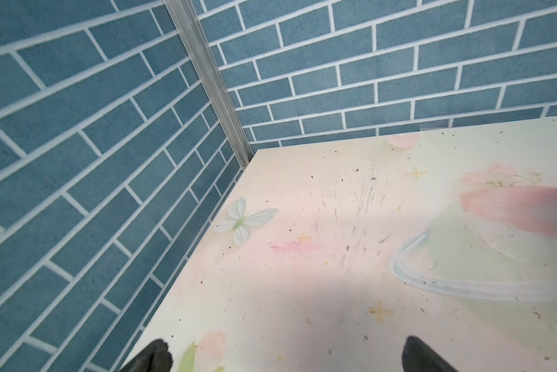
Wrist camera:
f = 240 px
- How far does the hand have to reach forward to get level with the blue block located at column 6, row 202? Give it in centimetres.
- 15.7 centimetres.
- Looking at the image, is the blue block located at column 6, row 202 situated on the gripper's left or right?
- Left.
